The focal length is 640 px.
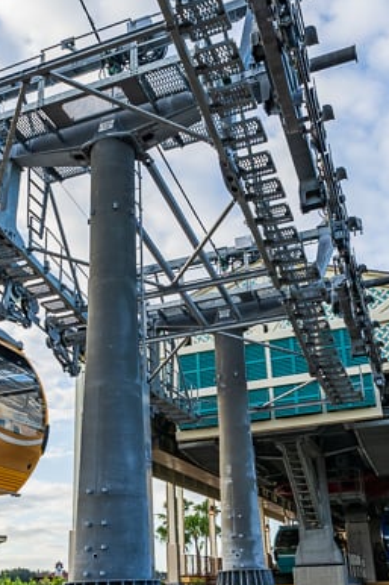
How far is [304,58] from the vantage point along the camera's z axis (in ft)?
31.2

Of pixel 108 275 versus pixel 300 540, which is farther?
pixel 300 540

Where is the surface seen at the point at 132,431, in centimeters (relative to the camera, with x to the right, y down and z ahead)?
(-84, 189, 849)

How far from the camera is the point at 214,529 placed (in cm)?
5969

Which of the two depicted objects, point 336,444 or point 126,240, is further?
point 336,444

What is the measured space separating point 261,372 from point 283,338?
5.27ft

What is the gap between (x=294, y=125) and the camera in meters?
10.2

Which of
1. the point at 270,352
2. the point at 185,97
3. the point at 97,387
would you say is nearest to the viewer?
the point at 97,387

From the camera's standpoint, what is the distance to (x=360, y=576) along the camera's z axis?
34.6 m

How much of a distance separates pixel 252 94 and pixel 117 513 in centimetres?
591

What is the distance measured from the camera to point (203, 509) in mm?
71748

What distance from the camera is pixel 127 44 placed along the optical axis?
10133mm

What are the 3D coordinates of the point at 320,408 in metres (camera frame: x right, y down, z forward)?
(4.68, 4.35, 23.59)

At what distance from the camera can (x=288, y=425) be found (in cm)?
2423

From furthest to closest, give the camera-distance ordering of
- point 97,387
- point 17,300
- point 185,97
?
1. point 17,300
2. point 185,97
3. point 97,387

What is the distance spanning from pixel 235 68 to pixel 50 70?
2.97 meters

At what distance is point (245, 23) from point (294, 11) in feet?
5.45

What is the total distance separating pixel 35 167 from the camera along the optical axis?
11.6 metres

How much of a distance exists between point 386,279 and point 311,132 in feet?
17.8

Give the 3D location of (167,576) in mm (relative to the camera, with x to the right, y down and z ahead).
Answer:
(-1205, 12616, 27129)

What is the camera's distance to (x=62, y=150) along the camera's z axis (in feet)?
36.5

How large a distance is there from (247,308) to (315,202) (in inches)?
241

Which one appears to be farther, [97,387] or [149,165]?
[149,165]
